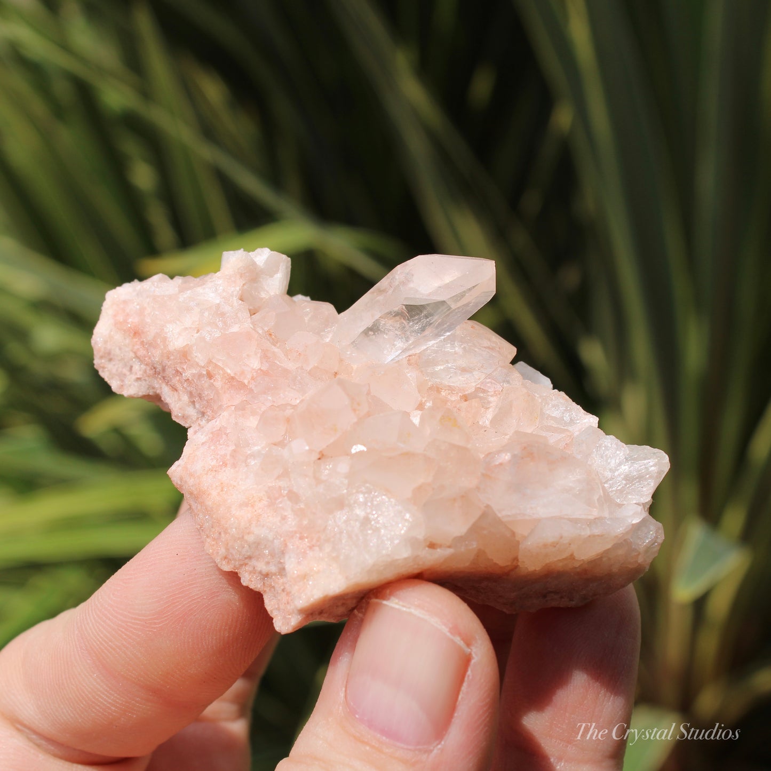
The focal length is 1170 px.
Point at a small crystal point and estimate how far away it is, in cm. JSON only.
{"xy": [415, 305], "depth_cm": 12.0}
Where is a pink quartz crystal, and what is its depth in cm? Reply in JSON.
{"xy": [379, 442], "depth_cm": 10.9}
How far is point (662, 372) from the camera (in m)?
0.18
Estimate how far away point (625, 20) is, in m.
0.17
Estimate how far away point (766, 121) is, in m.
0.17
